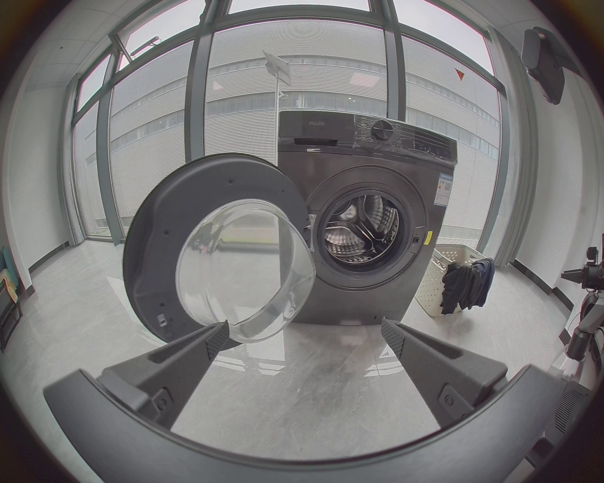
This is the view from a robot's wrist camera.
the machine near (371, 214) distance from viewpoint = 531 millimeters
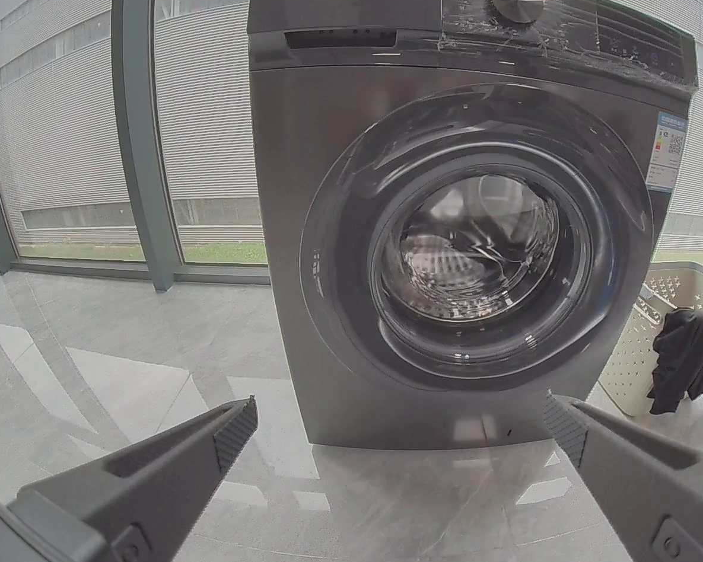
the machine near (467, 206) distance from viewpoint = 368 millimeters
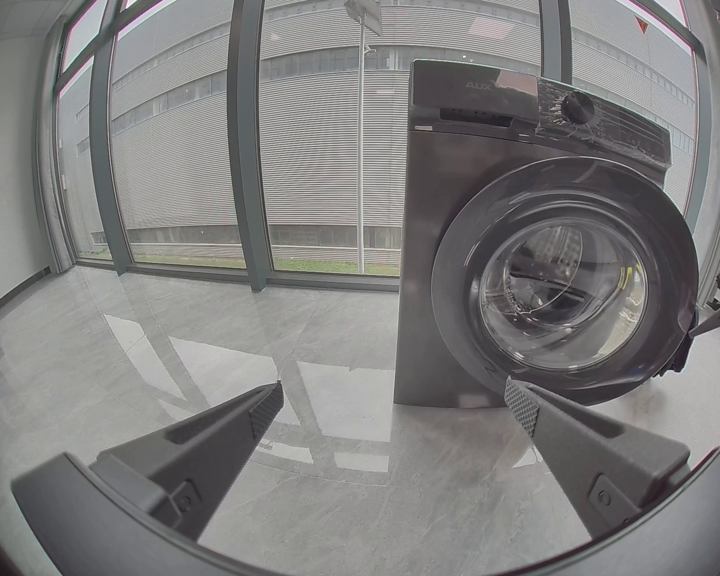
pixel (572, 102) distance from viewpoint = 223 millimeters
